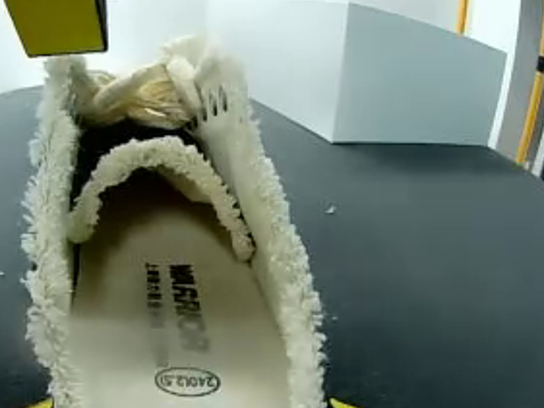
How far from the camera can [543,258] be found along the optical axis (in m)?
0.255

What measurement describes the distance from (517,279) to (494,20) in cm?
204.7

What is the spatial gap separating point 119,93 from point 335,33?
0.257 metres

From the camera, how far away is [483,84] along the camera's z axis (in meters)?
0.468

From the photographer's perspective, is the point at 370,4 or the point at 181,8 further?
the point at 370,4

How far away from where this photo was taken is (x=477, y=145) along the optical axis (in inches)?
20.29

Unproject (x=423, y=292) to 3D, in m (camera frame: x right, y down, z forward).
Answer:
(0.079, 0.043, 0.198)

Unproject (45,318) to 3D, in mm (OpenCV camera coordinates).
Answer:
(-58, 28, 90)

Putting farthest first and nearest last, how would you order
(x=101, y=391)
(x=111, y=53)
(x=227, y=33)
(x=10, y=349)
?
(x=111, y=53), (x=227, y=33), (x=10, y=349), (x=101, y=391)

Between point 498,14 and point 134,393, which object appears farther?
point 498,14

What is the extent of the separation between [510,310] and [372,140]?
259 mm

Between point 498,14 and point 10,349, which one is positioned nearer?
point 10,349

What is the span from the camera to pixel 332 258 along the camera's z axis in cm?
21.5

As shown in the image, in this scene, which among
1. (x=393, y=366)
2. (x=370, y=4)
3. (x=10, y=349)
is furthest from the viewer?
(x=370, y=4)

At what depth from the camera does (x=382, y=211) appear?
275 millimetres

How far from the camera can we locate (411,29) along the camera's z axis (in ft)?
1.282

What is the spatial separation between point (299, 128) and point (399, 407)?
33.2 cm

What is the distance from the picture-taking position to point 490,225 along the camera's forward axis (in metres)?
0.287

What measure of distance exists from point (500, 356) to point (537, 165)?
7.654 feet

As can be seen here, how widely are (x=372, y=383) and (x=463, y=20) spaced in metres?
1.482

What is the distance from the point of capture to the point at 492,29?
5.669 ft

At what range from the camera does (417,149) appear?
43.0 centimetres

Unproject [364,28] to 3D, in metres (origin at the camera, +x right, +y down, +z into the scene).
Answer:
(0.094, -0.170, 0.364)
